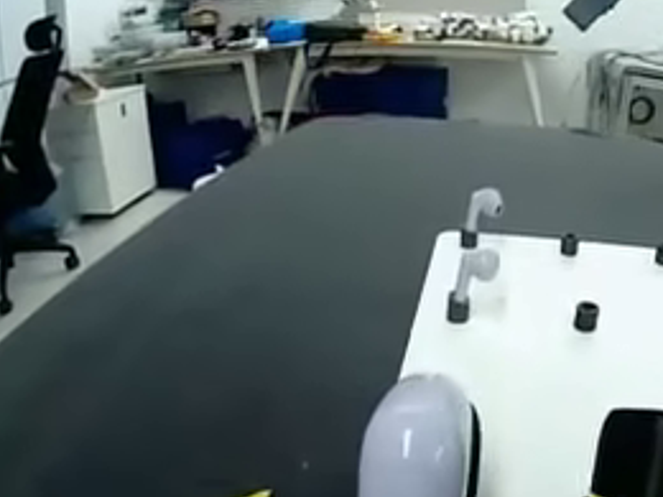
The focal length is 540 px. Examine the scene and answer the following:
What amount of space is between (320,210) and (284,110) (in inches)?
100.71

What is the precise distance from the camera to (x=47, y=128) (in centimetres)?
252.9

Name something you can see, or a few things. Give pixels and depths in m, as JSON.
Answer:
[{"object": "pale lilac earbud case", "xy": [416, 480], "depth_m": 0.098}]

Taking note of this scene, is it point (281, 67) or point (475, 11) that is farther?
point (281, 67)

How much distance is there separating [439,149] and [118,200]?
2432mm

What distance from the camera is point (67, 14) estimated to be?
2.924 metres

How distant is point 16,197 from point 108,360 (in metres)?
2.194

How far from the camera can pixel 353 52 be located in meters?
2.557

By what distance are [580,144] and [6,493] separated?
1.999ft

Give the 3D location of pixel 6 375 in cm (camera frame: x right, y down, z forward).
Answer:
(-17.8, 6.1, 24.5)

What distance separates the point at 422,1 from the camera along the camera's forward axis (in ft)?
9.161

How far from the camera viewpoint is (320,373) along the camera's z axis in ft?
0.756

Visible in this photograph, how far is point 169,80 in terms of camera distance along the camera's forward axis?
326.5cm

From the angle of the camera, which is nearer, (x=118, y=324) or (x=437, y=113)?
(x=118, y=324)

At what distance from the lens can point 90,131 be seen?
245.5cm

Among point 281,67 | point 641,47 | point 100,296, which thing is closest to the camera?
point 100,296

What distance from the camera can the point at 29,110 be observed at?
199.1cm

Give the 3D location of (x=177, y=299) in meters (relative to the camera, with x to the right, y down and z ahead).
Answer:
(-0.090, 0.028, 0.301)
